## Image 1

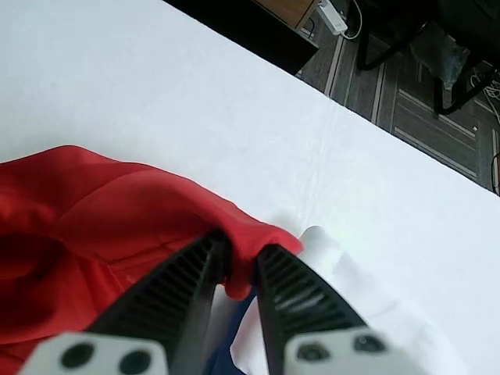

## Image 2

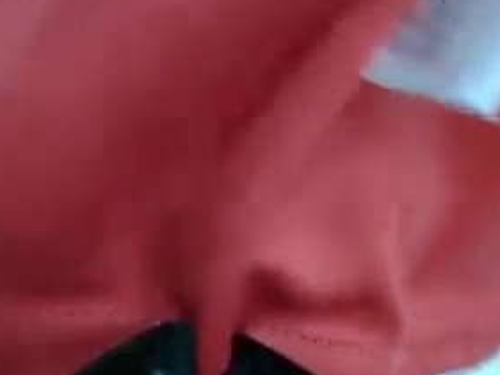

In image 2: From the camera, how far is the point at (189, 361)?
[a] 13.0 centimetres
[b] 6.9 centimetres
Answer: a
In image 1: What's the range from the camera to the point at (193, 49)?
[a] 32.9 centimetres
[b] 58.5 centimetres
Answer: a
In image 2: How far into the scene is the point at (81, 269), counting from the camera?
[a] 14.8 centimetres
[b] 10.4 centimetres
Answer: a
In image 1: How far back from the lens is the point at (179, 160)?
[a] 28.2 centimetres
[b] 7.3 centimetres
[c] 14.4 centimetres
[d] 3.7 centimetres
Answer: a
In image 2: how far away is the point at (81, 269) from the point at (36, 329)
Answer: 1.4 centimetres.
